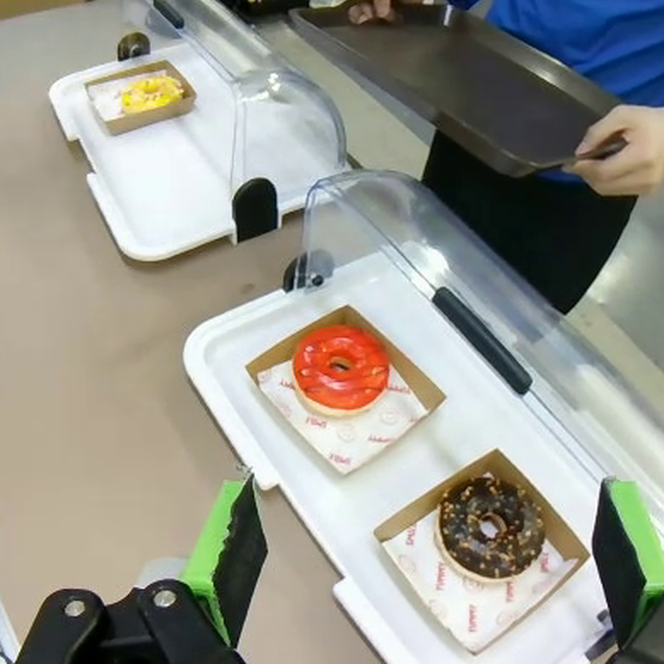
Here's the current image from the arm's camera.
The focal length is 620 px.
**With the gripper opened to 5.9 cm, will the red donut at (340,362) fit between the fingers? Yes or no?**
No.

**How far off is the red donut at (340,362) from the dark tray at (504,98)? Use centimeters. No need to be exact. Use a full sentence.**
A straight line from the dark tray at (504,98) to the red donut at (340,362) would be 34 cm long.

**How far away from the viewer does the dark chocolate donut at (480,502) sit? Use centimeters. No need to be exact. Use a full sentence.**
The distance from the camera to the dark chocolate donut at (480,502) is 51 cm.

